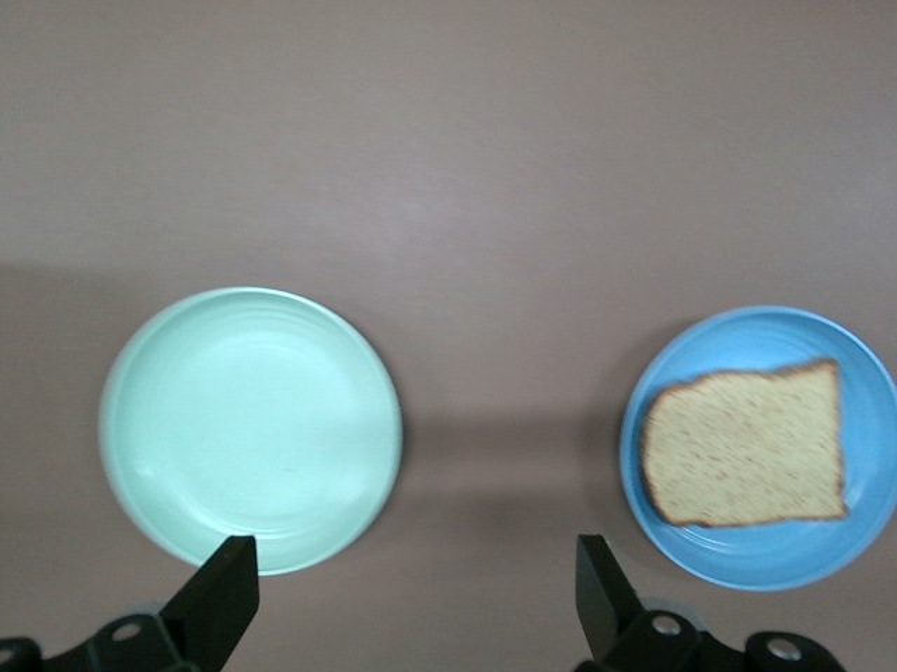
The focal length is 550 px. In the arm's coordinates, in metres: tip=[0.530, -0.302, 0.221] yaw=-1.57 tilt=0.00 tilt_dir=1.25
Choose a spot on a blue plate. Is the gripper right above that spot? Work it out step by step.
Blue plate: at (779, 556)
Spot straight below the gripper: (440, 401)
Error right in the image ≈ 0.241 m
Error up in the image ≈ -0.115 m
Image right, in the arm's axes = (cos(yaw), sin(yaw)) = (cos(-1.57), sin(-1.57)) = (0.001, -1.000)
Image up, in the arm's axes = (-sin(yaw), cos(yaw)) = (1.000, 0.001)
Move = error right · image right + error up · image up = 0.241 · (0.001, -1.000) + (-0.115) · (1.000, 0.001) = (-0.115, -0.241) m
Target = tip + move = (0.530, -0.302) + (-0.115, -0.241) = (0.415, -0.543) m
Distance to move = √((-0.115)² + (-0.241)²) = 0.267 m
Lined up (within 0.02 m)? 0.267 ≥ 0.02, so no
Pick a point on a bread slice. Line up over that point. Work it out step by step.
Bread slice: at (739, 444)
Spot straight below the gripper: (440, 401)
Error right in the image ≈ 0.209 m
Error up in the image ≈ -0.032 m
Image right, in the arm's axes = (cos(yaw), sin(yaw)) = (cos(-1.57), sin(-1.57)) = (0.001, -1.000)
Image up, in the arm's axes = (-sin(yaw), cos(yaw)) = (1.000, 0.001)
Move = error right · image right + error up · image up = 0.209 · (0.001, -1.000) + (-0.032) · (1.000, 0.001) = (-0.032, -0.209) m
Target = tip + move = (0.530, -0.302) + (-0.032, -0.209) = (0.498, -0.511) m
Distance to move = √((-0.032)² + (-0.209)²) = 0.211 m
Lined up before the move (within 0.02 m)? 0.211 ≥ 0.02, so no
